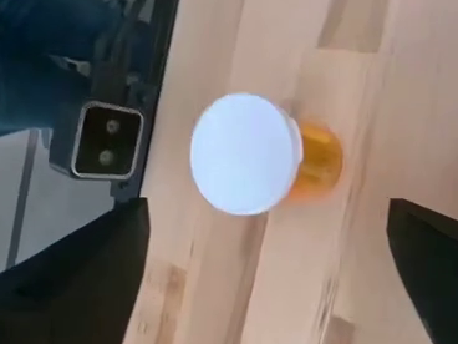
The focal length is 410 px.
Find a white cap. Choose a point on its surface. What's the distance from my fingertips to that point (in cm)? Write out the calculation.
Where the fingertips would meet: pixel (274, 213), depth ≈ 10.9 cm
White cap: pixel (247, 147), depth ≈ 14.9 cm
Forward = object depth − fingertip depth = 14.9 − 10.9 = 4.0 cm
Right of the fingertips ≈ -0.6 cm
Down from the fingertips ≈ -1.7 cm
Straight-line distance = √(forward² + right² + down²) = √(4.0² + (-0.6)² + (-1.7)²) = 4.4 cm
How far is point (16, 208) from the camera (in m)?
1.858
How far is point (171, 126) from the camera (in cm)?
25.8
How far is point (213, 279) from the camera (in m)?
0.231
